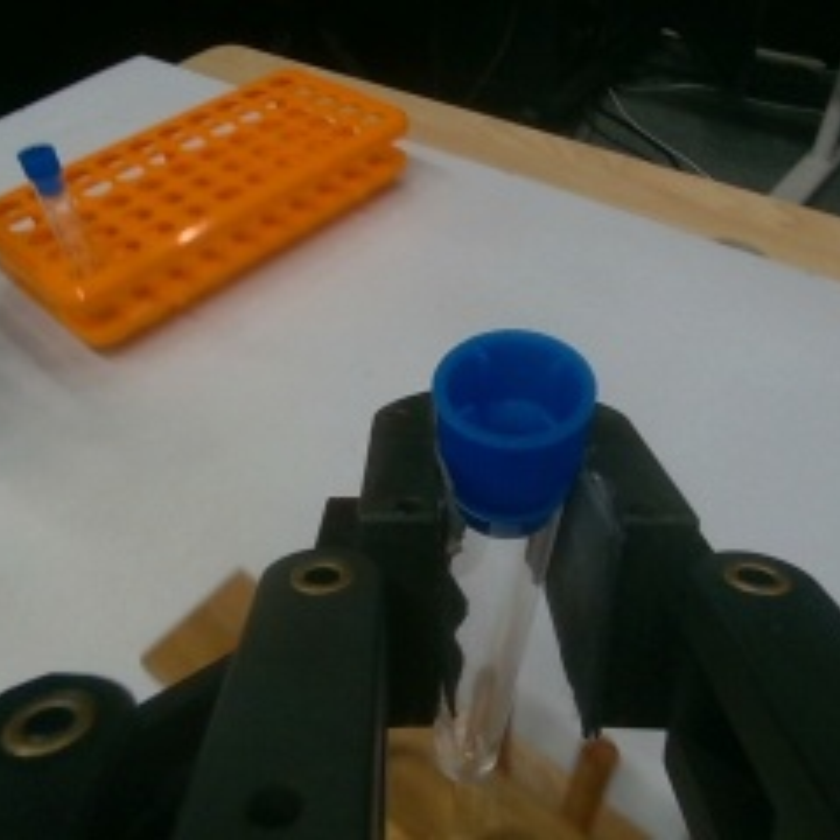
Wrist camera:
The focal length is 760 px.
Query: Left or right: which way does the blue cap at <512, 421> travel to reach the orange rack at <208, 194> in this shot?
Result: left
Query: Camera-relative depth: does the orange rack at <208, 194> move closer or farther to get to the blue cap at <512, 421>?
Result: closer
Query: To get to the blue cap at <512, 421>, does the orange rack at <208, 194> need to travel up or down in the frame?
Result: down
